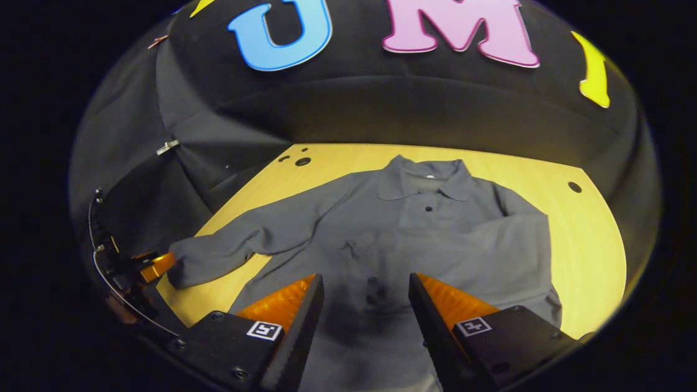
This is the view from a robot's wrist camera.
For point x=360, y=176 and point x=431, y=207, which is farther from the camera? Tell me briefly. Point x=360, y=176, I'd say.
From this vantage point, how far off is point x=454, y=227? Tell me briefly. Estimated at 31.2 centimetres.
Distance between point x=211, y=296 and point x=431, y=207 please
Tell me briefly. Estimated: 47.6 centimetres.
How far is point x=472, y=104 from me, looking through this camera? Tell me briefly. Depth: 36.8 centimetres.
Tell which is farther away: point x=404, y=196 or point x=464, y=228. Answer in a sentence. It would be point x=404, y=196.
distance camera point x=211, y=296
Tell me briefly. Depth: 26.5 centimetres.
What is the direct line distance between point x=472, y=104 and point x=464, y=228? Answer in a sentence. That's roughly 33.8 centimetres.
